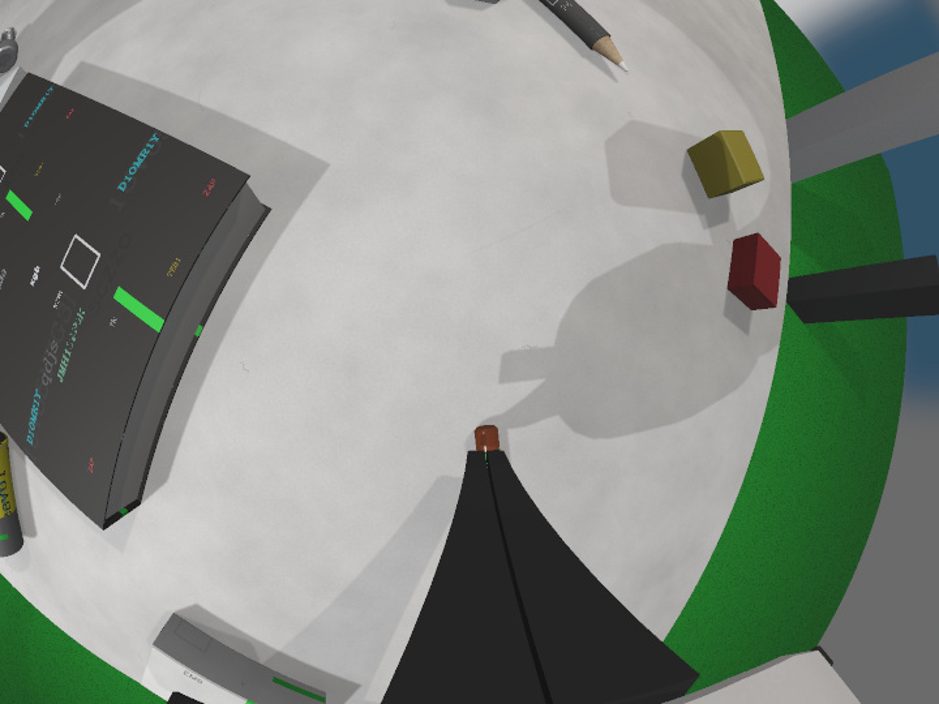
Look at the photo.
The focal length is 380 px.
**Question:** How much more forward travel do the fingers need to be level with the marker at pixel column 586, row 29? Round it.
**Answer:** Approximately 6 cm.

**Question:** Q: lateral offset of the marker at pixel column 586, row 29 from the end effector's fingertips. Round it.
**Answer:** Right by 6 cm.

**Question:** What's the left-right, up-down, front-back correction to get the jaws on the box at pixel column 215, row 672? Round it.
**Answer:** Left by 12 cm; down by 10 cm; back by 5 cm.

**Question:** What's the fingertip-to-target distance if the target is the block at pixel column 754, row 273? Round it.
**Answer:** Approximately 18 cm.

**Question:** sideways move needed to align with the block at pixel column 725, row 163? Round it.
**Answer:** Right by 14 cm.

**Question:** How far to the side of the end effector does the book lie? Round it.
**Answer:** Left by 13 cm.

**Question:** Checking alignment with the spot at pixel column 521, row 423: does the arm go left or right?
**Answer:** Right.

